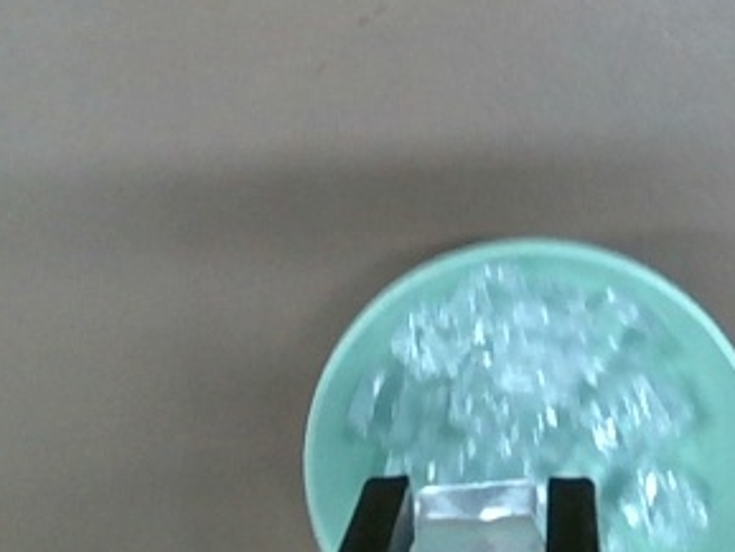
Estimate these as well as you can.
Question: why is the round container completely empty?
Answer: it isn't, it's holding clear, shiny chunks

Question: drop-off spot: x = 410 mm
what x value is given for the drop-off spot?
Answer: the drop-off spot's x value is 410 mm.

Question: If I'm looking through this camera, how far away is the bowl @ (336, 398) in centimetres?
Answer: about 30.5 centimetres

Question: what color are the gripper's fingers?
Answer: the gripper's fingers are black.

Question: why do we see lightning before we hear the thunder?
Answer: light travels much faster than sound, so the flash reaches us first.

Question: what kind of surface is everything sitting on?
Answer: a plain grayish-brown surface

